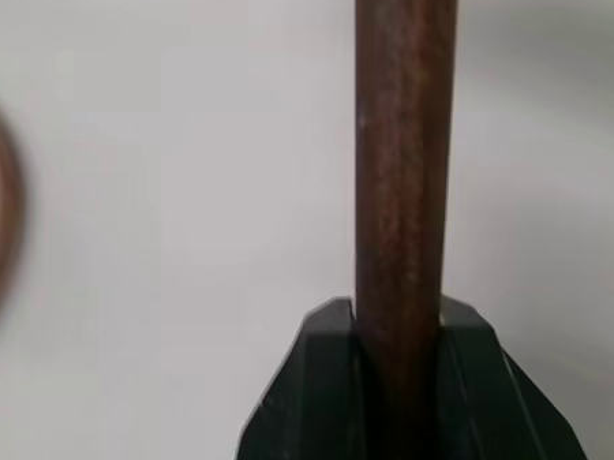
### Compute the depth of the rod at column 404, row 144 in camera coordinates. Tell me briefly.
6.8 cm.

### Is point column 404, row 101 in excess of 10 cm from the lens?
no

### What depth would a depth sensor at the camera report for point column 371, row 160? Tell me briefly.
Approximately 7.0 cm.

